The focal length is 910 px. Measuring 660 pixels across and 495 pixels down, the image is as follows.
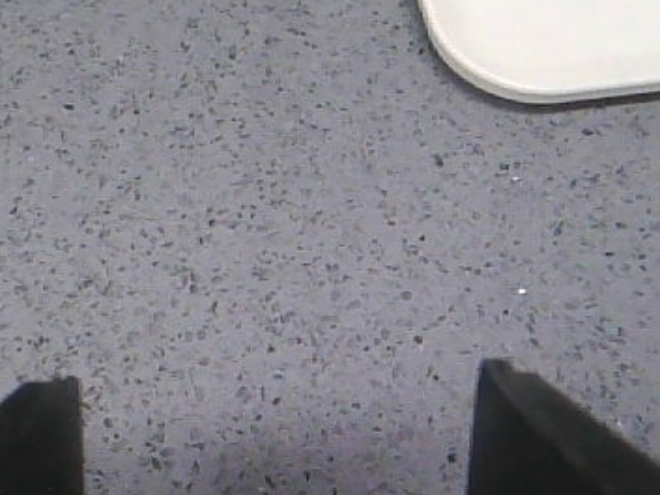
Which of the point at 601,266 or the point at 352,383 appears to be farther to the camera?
the point at 601,266

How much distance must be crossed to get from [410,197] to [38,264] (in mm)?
109

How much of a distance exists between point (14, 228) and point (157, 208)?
41mm

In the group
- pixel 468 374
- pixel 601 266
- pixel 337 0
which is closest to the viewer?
pixel 468 374

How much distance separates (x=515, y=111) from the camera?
0.964 ft

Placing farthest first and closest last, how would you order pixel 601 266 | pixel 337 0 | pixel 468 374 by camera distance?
pixel 337 0 → pixel 601 266 → pixel 468 374

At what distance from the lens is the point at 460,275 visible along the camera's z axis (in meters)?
0.265

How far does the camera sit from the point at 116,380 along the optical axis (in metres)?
0.239

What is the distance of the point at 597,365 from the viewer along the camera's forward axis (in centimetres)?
25.7

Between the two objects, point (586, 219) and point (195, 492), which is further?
point (586, 219)

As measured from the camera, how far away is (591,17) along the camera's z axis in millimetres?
315

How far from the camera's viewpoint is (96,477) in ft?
0.742

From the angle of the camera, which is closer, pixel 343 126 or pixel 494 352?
pixel 494 352

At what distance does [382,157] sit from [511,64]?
0.058 meters

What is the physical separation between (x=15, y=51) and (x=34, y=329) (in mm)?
96

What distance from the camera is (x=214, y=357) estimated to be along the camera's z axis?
0.245 metres

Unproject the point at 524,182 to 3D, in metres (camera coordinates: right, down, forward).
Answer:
(0.059, -0.020, 0.282)

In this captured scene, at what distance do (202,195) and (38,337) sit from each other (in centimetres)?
6.2

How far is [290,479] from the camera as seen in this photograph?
0.762 ft

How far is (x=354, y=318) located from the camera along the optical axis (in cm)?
25.5

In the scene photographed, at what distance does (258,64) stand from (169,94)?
0.031 meters

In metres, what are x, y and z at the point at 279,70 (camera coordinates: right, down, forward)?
(-0.016, -0.057, 0.291)

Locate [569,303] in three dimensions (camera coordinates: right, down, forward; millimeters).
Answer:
(67, 16, 265)
